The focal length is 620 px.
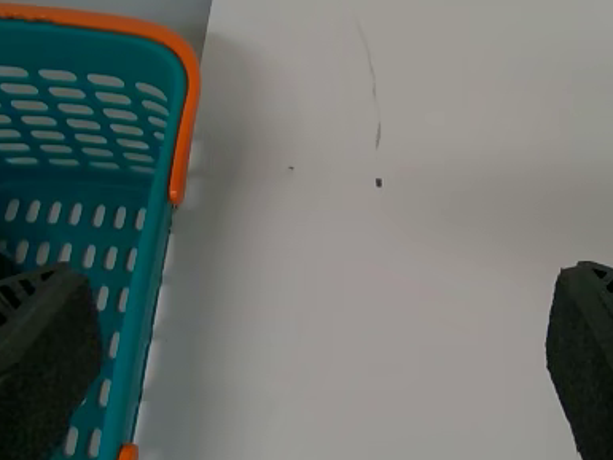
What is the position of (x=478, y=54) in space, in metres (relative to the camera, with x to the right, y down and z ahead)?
(0.126, -0.128, 0.442)

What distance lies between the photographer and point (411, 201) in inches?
15.81

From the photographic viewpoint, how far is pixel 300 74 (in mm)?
439

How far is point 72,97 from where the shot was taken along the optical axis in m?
0.459

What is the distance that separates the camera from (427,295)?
379 millimetres

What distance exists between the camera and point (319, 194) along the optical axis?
1.328ft

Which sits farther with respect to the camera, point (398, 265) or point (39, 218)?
point (39, 218)

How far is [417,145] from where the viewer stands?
0.416 metres

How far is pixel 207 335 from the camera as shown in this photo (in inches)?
14.74

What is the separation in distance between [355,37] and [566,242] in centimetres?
20.8

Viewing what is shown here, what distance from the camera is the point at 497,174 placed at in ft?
1.334

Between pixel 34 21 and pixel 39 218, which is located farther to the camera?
pixel 39 218

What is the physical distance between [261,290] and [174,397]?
7.8 centimetres

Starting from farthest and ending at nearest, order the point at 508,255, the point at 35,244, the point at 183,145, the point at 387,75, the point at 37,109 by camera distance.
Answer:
the point at 35,244 → the point at 37,109 → the point at 387,75 → the point at 508,255 → the point at 183,145

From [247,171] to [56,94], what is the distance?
15.8 centimetres

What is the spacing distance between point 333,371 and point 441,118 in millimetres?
188

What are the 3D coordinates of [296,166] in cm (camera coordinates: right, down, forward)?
(-0.6, -4.2, 41.3)

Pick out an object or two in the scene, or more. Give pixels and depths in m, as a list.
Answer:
- basket (121, 214): 0.549 m
